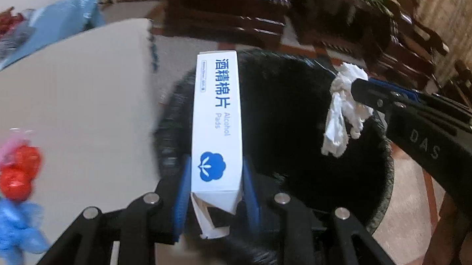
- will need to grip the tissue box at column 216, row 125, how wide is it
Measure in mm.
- For the tissue box at column 216, row 125, the width is 29 mm.
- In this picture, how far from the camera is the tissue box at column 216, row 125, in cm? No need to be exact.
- The tissue box at column 216, row 125 lies at roughly 12 cm from the camera.
